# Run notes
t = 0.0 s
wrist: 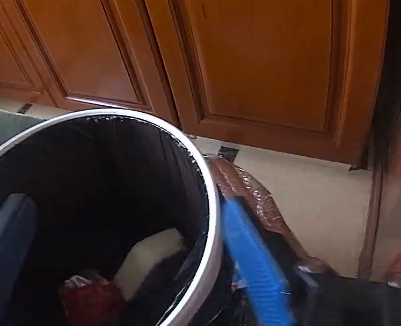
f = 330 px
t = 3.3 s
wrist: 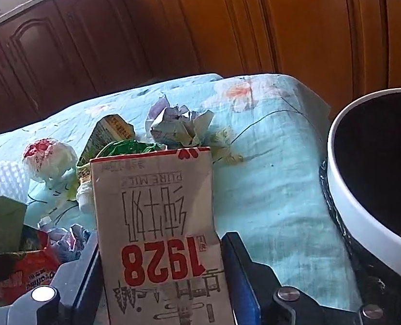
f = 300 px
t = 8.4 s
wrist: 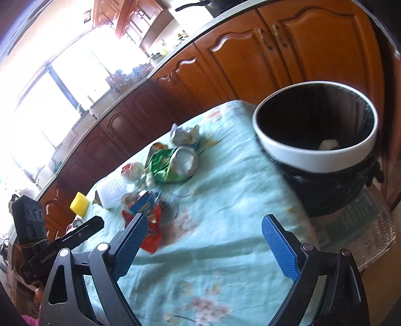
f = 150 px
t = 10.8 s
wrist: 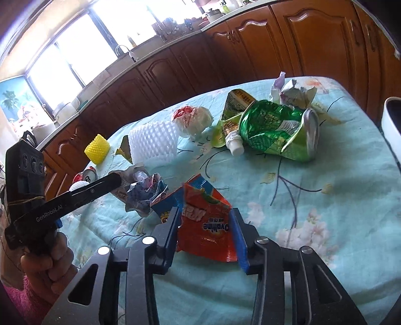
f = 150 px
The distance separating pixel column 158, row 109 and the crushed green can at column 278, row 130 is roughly 1567 millimeters.
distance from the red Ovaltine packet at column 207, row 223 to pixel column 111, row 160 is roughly 416 millimeters
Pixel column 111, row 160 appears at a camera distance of 409 millimeters.
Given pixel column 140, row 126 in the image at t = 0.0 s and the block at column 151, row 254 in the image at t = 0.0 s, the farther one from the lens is the block at column 151, row 254 in the image at t = 0.0 s.
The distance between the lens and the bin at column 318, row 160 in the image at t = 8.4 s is 126 millimeters.
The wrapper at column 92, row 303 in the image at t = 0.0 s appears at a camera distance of 279 millimeters.
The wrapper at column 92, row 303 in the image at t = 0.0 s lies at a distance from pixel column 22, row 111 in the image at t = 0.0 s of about 1033 millimeters.
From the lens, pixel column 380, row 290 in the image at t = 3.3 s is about 155 millimeters away.
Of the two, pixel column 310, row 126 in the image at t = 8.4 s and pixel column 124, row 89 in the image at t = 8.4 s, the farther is pixel column 124, row 89 in the image at t = 8.4 s.
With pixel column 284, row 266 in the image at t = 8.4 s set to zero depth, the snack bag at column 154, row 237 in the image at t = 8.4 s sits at 124 millimeters.
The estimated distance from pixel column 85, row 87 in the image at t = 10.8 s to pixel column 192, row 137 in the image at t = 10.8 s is 2255 millimeters.
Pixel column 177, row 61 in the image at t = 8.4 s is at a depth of 926 millimeters.
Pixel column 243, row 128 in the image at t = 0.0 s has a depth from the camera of 799 millimeters.
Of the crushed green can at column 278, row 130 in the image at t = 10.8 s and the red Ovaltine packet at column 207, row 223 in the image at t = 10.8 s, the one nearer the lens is the red Ovaltine packet.
